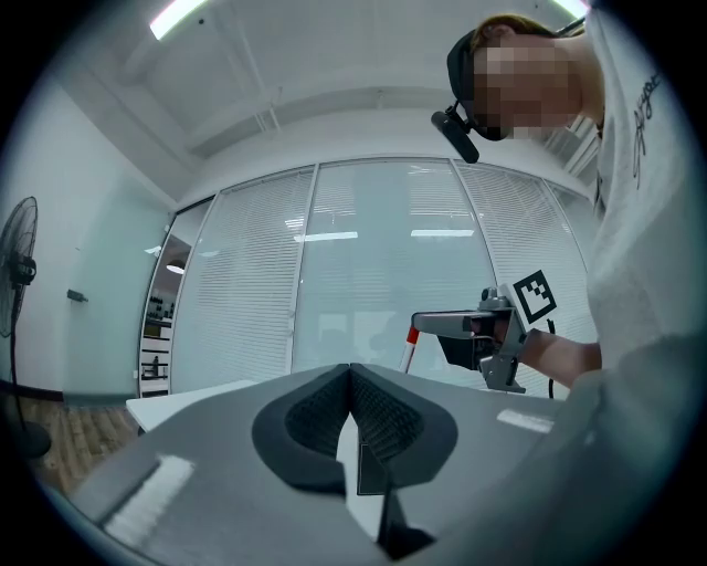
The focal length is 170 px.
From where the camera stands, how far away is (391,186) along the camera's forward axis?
3.349ft

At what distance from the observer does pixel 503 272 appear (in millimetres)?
755

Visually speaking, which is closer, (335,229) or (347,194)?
(335,229)

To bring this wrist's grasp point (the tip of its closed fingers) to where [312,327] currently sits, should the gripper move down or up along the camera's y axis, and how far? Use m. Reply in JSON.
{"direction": "down", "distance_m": 0.175}

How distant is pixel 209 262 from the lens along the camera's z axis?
3.370 feet

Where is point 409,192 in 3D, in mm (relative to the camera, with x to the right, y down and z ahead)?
(360, -583, 987)

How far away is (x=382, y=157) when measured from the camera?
3.676 feet

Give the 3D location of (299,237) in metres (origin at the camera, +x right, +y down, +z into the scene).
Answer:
(-0.333, -0.274, 0.975)

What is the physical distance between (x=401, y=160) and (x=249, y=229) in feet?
4.157

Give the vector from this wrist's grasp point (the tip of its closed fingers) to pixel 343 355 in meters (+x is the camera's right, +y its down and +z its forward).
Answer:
(-0.061, 0.292, 0.630)

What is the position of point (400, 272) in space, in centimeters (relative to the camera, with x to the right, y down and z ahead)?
(23.5, -4.7, 82.9)

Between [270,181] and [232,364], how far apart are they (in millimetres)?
1421

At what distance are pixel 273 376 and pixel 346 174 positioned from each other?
4.546 ft

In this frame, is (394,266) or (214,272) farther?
(214,272)

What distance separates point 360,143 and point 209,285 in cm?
167.7

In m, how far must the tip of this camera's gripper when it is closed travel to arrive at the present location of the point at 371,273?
0.746

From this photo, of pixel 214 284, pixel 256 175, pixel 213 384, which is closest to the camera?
pixel 213 384

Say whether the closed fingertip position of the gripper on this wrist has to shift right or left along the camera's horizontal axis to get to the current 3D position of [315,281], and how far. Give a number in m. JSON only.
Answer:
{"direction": "left", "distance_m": 0.214}

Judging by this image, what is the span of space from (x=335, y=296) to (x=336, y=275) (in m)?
0.112

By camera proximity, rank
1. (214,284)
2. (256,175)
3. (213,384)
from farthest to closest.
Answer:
(256,175) > (214,284) > (213,384)

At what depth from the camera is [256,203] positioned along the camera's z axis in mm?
1153

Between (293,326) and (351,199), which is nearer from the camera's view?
(293,326)

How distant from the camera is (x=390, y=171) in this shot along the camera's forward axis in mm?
1071

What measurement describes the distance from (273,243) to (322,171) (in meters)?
0.696

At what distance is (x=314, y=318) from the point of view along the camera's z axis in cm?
80.7

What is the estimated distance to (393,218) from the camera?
3.067 feet

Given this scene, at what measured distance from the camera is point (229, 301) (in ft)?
2.964
